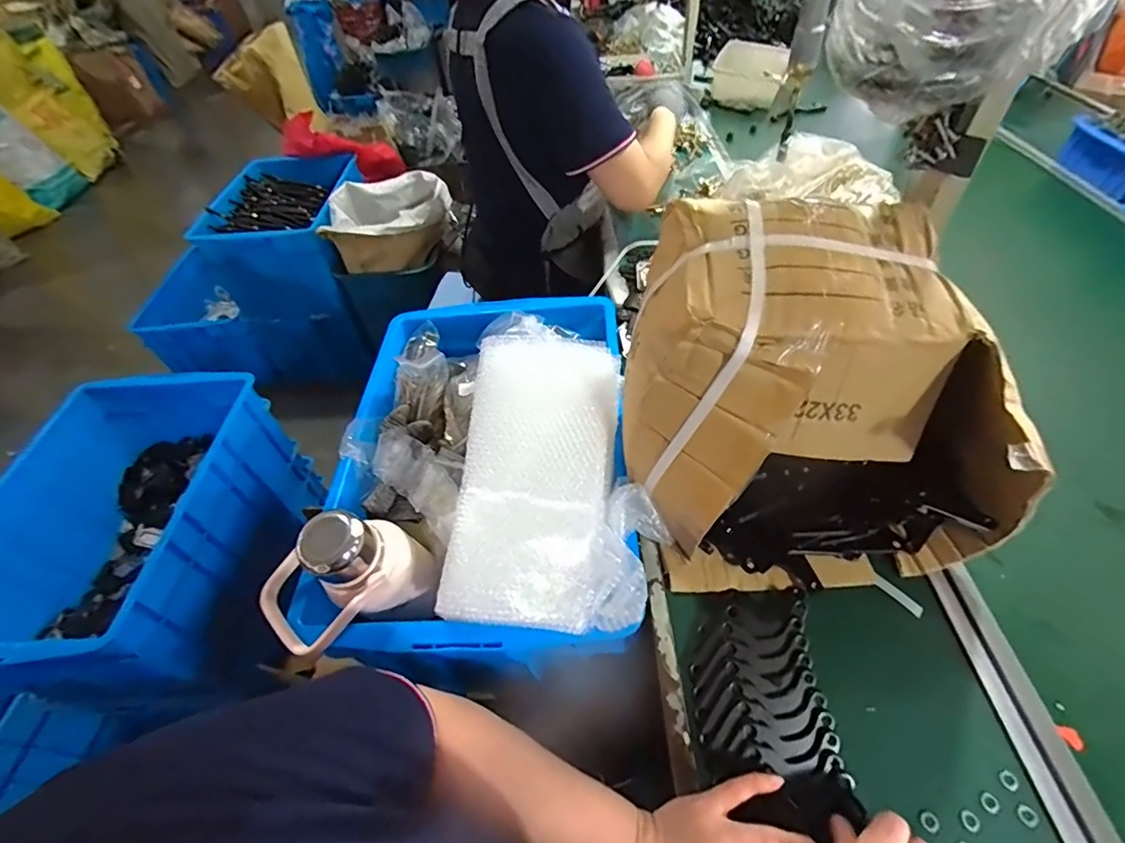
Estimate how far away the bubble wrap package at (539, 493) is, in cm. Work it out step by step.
Opposite edges: (533, 315), (480, 622)
Actual size ~ 33.1 cm
Size in pixels = sqrt((533 - 480)**2 + (622 - 315)**2) = 312 px
Focal length ~ 510 px
Depth = focal length * actual size / size in pixels = 510 * 33.1 / 312 = 54.1 cm
